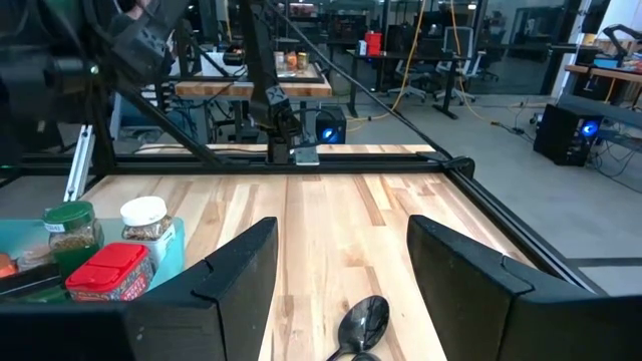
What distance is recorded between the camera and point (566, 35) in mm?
4303

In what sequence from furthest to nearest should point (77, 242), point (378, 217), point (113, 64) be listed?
point (378, 217) → point (113, 64) → point (77, 242)

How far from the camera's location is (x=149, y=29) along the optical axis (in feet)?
1.440

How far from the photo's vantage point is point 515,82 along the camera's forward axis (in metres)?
4.717

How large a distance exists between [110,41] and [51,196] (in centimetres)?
37.6

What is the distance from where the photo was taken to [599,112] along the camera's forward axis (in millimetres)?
2819

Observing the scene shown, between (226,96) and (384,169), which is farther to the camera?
(226,96)

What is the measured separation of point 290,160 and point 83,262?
17.42 inches

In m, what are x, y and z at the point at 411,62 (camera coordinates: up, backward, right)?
(1.565, -4.302, 1.219)

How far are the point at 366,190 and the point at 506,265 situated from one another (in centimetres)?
59.4

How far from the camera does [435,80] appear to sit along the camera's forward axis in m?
4.641

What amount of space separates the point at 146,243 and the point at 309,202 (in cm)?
30.5

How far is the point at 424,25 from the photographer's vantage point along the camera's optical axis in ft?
13.488

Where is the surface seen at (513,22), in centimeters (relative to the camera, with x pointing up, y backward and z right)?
(214.1, -436.3, 261.5)

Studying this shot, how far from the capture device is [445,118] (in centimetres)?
433.3

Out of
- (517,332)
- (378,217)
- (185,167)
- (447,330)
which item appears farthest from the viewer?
(185,167)

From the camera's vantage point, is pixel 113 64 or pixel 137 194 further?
pixel 137 194

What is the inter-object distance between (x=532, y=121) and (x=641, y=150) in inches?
50.27

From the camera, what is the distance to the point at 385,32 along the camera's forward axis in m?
3.949

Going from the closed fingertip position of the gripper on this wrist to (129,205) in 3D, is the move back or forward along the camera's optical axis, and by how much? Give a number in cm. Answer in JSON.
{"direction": "forward", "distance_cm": 25.7}

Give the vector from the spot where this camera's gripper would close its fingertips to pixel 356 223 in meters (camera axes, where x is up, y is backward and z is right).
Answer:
(-0.052, -0.442, 0.052)

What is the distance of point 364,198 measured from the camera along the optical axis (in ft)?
2.070

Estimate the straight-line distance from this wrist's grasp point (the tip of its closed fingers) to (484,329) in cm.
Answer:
5.0

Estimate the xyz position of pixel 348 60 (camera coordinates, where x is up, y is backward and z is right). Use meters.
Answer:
(1.589, -4.303, 0.383)

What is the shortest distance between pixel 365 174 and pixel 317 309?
0.391m

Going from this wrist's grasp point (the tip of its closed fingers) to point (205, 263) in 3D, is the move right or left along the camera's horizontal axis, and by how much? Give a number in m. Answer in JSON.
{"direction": "left", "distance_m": 0.036}

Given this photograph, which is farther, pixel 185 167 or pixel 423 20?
pixel 423 20
